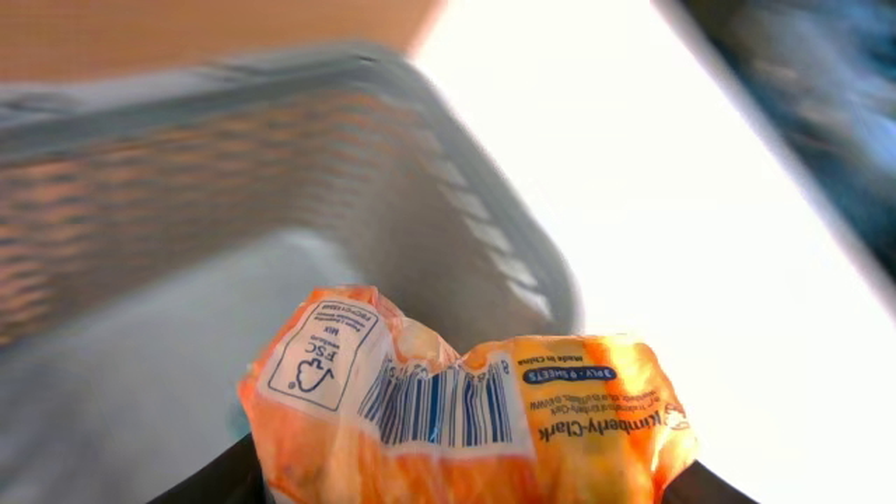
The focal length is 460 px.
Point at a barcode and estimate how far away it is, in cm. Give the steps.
Position in the image: (443, 410)
Endpoints: (362, 402), (507, 404)
Apparent span = √((507 − 362)² + (404 − 402)²) = 145 px
Real span ≈ 2.1 cm
Distance = focal length × real span ÷ apparent span = 460 × 2.1 ÷ 145 = 6.7 cm
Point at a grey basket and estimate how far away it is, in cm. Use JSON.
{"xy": [238, 181], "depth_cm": 37.5}
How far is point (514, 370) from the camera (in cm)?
6.8
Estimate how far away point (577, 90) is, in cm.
53.1
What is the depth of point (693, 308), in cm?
53.5
